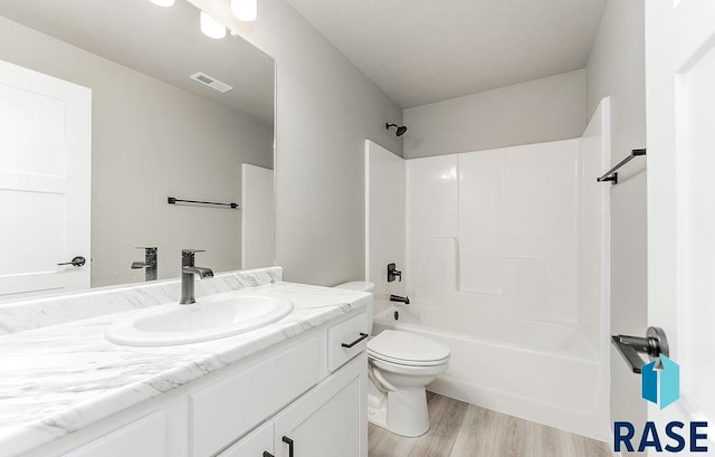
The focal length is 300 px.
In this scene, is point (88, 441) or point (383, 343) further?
point (383, 343)

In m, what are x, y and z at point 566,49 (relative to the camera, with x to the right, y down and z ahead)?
(1.44, -1.23, 2.06)

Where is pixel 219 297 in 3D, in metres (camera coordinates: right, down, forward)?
(-0.52, 0.26, 1.13)

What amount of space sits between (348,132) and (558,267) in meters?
1.90

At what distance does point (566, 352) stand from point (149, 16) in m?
2.77

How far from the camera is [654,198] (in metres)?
0.57

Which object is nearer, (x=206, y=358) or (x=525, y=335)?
(x=206, y=358)

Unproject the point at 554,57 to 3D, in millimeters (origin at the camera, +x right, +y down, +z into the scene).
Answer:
(1418, -1230, 2154)

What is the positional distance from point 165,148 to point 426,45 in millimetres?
1742

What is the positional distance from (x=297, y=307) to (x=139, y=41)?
3.57 ft

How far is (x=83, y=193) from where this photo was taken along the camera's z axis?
3.00ft

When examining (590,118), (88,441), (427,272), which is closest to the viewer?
(88,441)

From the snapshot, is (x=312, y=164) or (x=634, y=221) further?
(x=312, y=164)

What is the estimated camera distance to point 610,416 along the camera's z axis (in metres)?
1.61

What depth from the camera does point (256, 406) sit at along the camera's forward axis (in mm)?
734

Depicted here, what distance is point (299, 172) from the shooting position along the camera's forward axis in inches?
66.6

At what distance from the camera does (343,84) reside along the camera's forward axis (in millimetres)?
2117

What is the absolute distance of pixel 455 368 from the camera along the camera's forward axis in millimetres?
2061

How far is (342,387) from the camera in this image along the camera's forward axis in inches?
42.0

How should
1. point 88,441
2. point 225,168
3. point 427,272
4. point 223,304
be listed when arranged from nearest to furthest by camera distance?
point 88,441 → point 223,304 → point 225,168 → point 427,272

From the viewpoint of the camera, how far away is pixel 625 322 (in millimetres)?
1351

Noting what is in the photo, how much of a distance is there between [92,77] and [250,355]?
0.99 meters

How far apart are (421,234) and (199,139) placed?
6.94 feet
